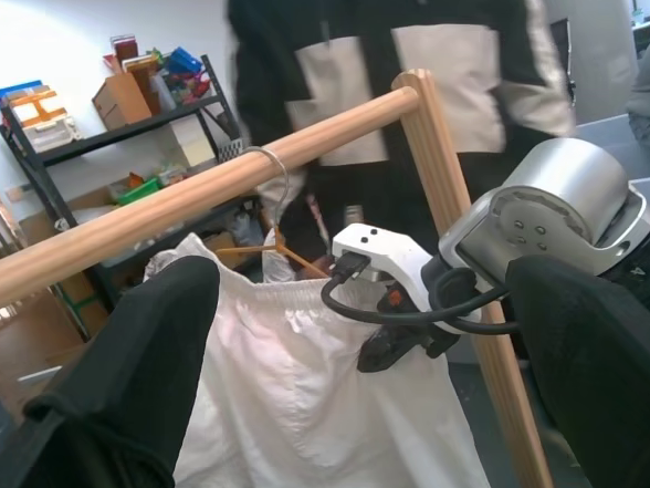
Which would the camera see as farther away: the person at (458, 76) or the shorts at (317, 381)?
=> The person.
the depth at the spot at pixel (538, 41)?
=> 68.6cm.
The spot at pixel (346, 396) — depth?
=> 39.6cm.
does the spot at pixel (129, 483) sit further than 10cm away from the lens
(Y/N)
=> N.
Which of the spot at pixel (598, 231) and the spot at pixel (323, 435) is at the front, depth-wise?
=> The spot at pixel (598, 231).
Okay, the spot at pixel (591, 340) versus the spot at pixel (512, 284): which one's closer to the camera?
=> The spot at pixel (591, 340).
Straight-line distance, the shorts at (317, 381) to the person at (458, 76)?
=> 51.4cm.
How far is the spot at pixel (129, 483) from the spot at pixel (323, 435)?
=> 36.7cm.
